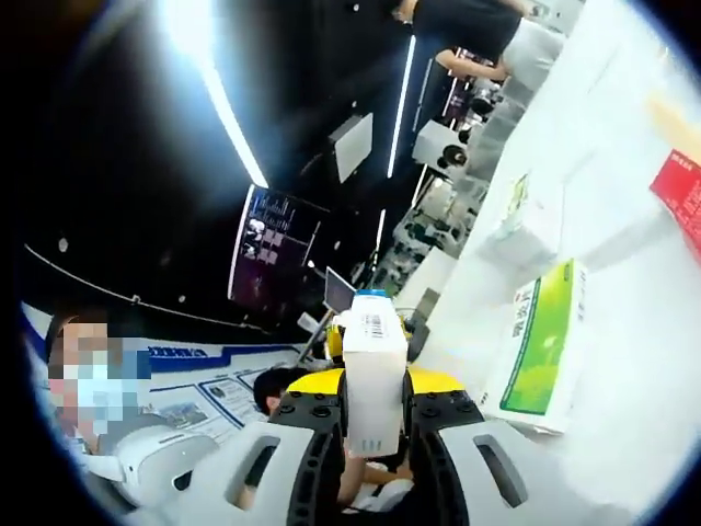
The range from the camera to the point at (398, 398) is 10.2cm.
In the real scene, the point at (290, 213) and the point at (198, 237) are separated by 194.8cm, point to point.
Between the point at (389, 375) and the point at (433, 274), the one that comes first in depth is the point at (389, 375).
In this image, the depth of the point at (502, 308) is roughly 27.1cm.
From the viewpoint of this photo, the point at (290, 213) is 88.8cm away.
